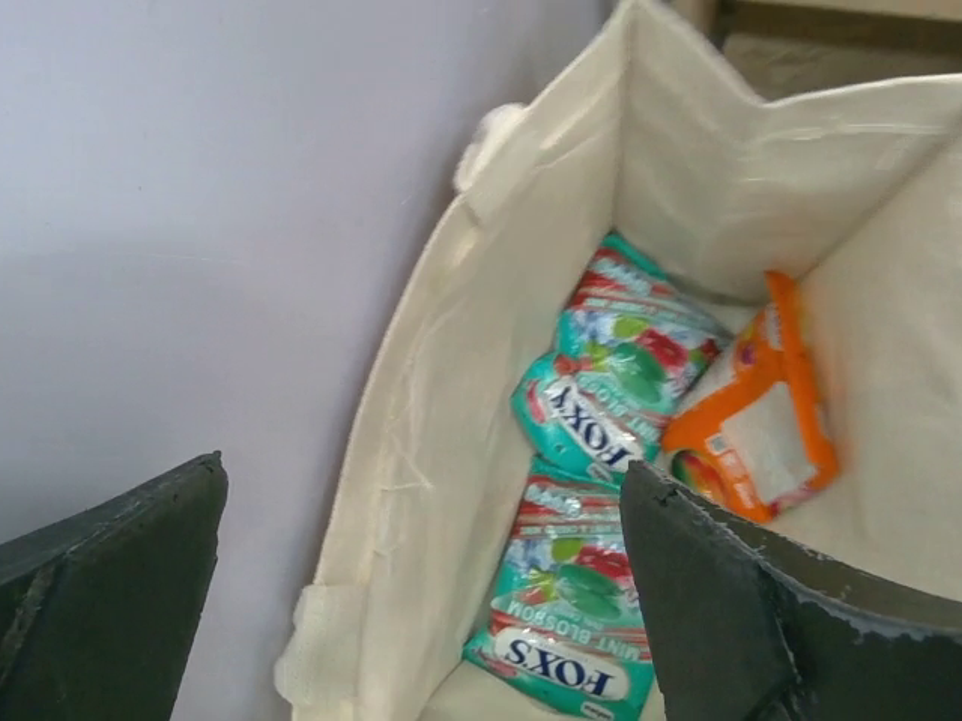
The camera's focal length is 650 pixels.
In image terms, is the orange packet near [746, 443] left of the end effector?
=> no
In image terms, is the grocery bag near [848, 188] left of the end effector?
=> no
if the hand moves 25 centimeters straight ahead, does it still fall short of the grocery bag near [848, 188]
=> no
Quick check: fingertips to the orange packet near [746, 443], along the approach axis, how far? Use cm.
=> About 12.2 centimeters.
